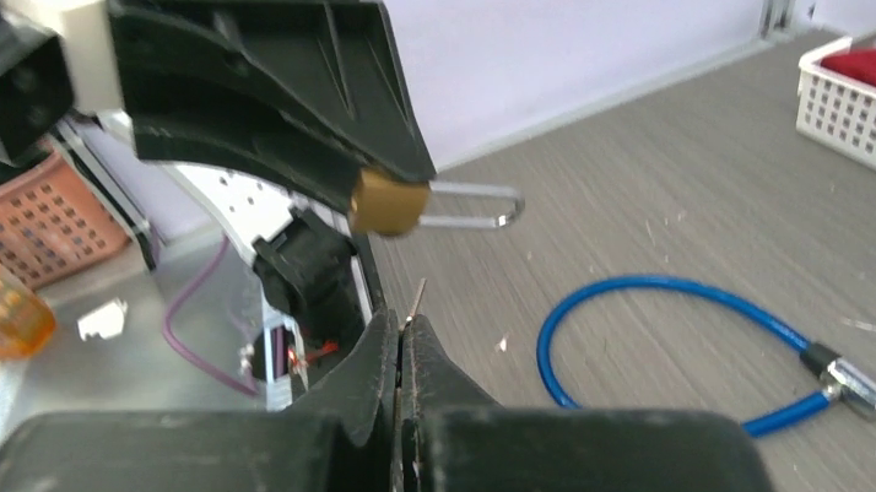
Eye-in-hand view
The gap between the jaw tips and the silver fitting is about 40.2 centimeters.
